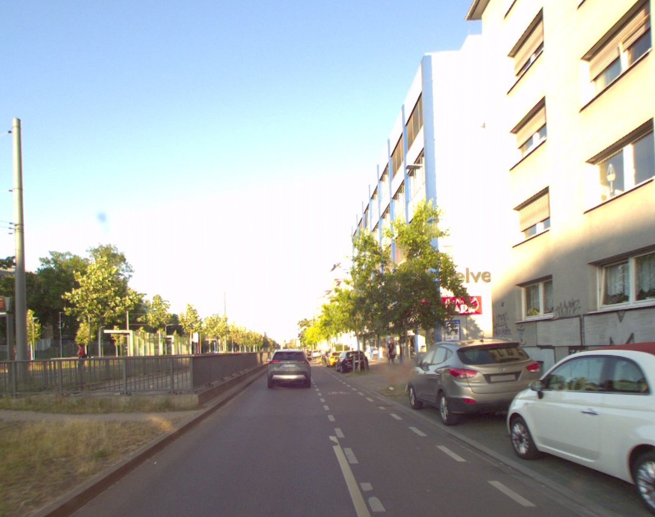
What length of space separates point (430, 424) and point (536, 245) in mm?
9087

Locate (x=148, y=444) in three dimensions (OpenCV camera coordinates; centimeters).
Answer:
(-286, 288, 677)

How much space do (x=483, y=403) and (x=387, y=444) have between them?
1.89 metres

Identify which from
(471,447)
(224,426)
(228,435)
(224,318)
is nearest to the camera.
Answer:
(471,447)

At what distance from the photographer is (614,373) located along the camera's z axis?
16.0ft

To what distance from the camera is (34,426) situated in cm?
873

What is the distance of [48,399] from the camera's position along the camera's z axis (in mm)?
11273

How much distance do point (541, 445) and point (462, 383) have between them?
283 cm

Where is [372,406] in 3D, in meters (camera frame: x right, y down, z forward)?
(1.22, 4.02, 12.48)

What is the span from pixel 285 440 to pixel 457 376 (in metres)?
3.45

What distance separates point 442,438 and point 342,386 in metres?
12.1

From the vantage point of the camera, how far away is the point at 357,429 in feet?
29.0

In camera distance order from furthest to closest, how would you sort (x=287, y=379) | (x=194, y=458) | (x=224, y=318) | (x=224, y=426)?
(x=224, y=318)
(x=287, y=379)
(x=224, y=426)
(x=194, y=458)

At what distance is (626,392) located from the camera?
470cm

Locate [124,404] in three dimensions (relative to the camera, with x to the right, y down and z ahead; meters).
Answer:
(-5.33, 3.71, 11.26)

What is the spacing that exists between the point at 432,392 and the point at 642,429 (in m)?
5.84

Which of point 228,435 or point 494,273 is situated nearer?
point 228,435

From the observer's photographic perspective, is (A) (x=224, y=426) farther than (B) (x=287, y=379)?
No

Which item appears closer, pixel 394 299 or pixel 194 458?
pixel 194 458

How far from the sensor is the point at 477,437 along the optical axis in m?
7.78

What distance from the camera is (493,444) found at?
281 inches

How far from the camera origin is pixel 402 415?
10.8 meters

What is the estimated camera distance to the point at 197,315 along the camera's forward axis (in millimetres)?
42043
